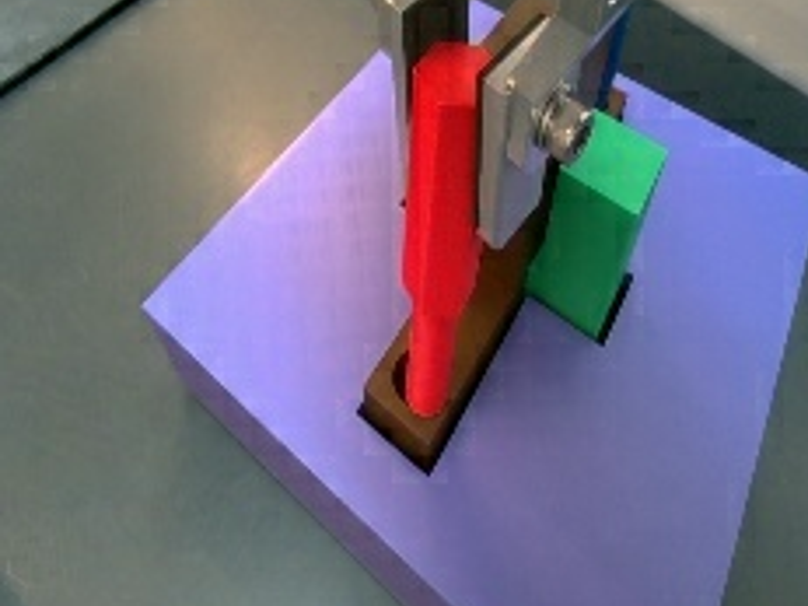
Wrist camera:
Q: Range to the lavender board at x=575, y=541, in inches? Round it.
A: 7 in
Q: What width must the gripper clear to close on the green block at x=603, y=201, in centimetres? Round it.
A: 3 cm
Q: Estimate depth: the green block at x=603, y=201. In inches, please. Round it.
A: 7 in
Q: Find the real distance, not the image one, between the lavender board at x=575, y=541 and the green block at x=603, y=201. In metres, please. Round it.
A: 0.09 m
